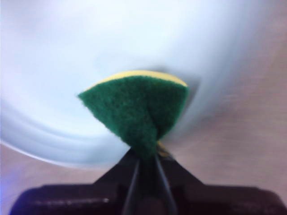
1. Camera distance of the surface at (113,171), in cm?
9.0 centimetres
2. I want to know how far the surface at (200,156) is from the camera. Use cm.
27.2 centimetres
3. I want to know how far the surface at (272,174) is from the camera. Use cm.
28.4 centimetres
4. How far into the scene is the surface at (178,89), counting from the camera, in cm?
13.7 centimetres
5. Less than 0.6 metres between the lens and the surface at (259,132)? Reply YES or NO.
YES
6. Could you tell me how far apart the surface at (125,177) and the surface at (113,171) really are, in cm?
0.8 centimetres
